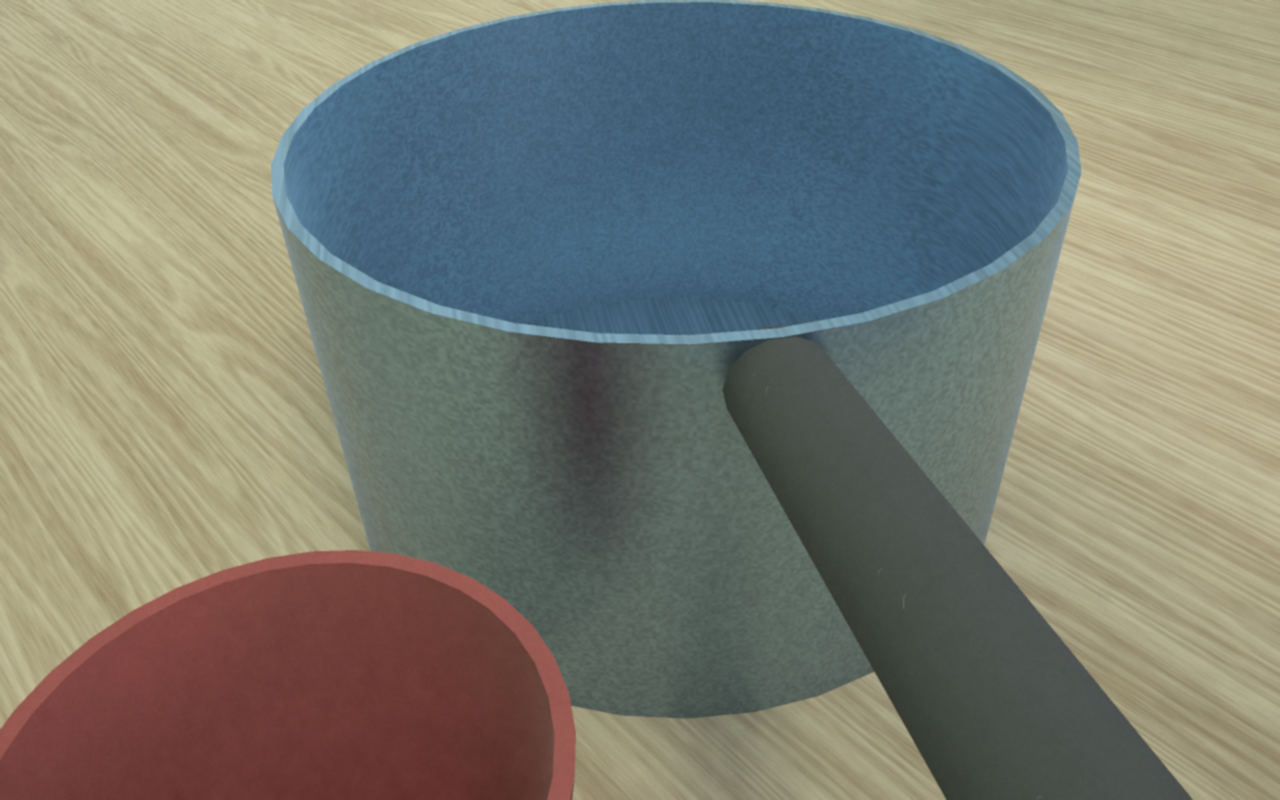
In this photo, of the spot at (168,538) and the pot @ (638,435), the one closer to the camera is the pot @ (638,435).
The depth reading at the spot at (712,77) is 14.9 inches.
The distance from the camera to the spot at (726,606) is 10.1 inches.
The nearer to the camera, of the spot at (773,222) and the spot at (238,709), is the spot at (238,709).
